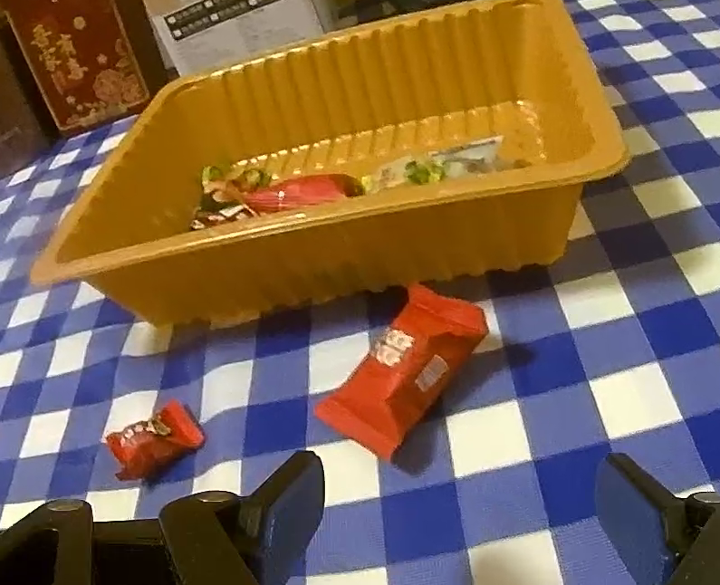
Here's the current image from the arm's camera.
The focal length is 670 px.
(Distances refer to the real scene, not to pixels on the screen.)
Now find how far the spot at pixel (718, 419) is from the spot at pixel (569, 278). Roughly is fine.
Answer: 4 in.
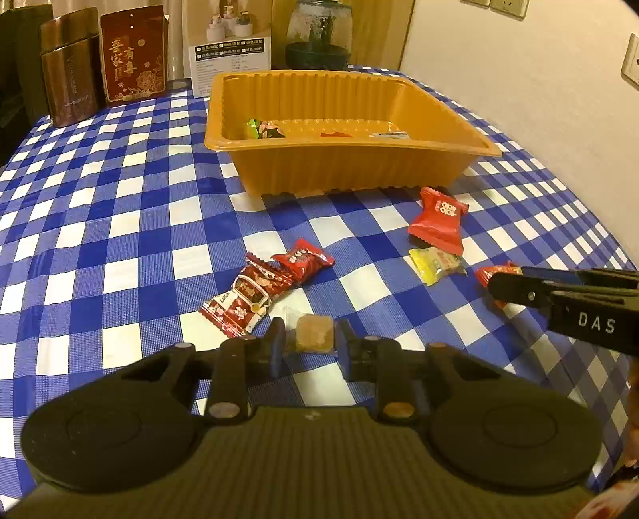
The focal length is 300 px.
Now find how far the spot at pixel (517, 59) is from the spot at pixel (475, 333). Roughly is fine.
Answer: 21 in.
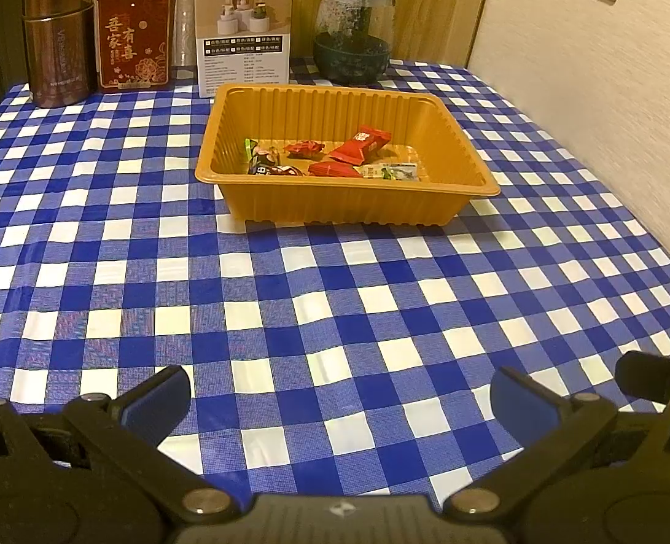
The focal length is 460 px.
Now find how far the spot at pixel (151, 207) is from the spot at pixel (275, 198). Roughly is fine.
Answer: 5 in.
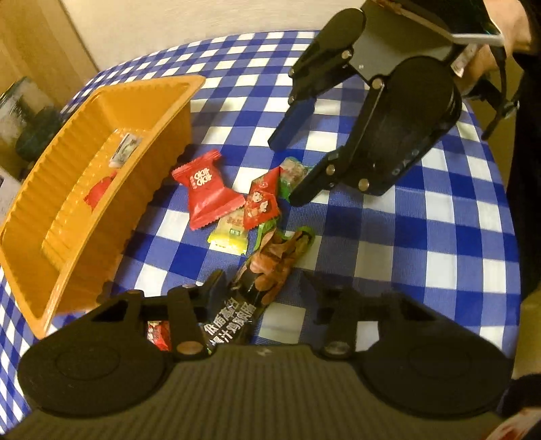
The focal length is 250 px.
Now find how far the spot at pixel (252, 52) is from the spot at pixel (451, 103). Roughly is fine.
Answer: 14 in.
